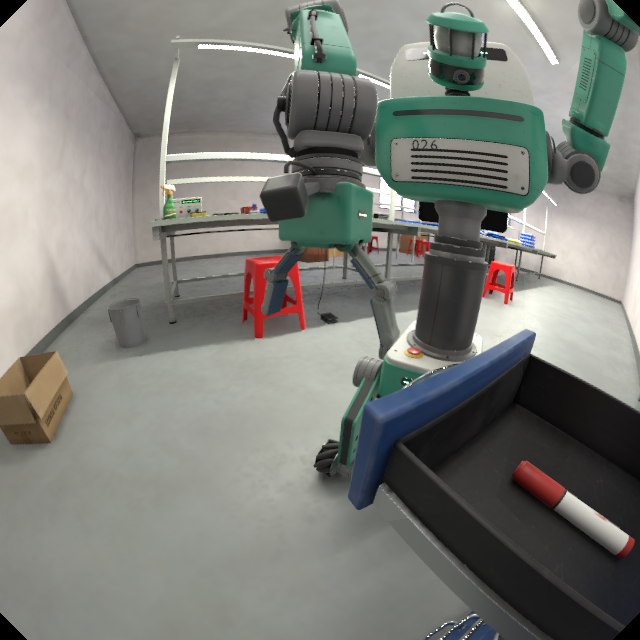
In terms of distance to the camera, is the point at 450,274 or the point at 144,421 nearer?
the point at 450,274

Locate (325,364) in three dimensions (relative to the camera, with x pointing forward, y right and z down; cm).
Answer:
(131.8, 2.8, 22.7)

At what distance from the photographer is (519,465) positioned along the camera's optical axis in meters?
0.136

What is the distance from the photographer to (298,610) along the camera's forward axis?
30.1 centimetres

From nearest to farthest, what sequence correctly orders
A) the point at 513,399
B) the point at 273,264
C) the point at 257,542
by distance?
the point at 513,399, the point at 257,542, the point at 273,264

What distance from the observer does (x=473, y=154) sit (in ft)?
1.246

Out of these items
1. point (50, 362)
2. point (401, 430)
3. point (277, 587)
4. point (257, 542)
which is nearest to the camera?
point (401, 430)

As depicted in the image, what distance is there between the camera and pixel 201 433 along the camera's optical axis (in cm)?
81.1

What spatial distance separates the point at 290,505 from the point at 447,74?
1.114 meters

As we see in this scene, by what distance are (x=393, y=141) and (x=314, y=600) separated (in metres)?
1.014

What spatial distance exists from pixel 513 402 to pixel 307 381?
0.998 metres

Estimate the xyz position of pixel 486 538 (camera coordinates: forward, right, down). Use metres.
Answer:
(0.067, 0.071, 0.093)

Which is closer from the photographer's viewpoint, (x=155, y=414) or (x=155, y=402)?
(x=155, y=414)

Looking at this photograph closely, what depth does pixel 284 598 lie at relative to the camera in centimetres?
32.8

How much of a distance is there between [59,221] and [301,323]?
2.440 m

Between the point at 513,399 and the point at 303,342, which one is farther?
the point at 303,342

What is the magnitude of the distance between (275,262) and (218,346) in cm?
60.3

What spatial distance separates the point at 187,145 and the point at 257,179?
3595mm

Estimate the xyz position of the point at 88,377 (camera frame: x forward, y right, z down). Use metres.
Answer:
(1.002, -1.259, 0.313)

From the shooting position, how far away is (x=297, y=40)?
0.186m

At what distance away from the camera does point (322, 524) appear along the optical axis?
20.83 inches

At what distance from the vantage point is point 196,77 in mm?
2117

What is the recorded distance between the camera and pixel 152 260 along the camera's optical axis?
15.486 feet
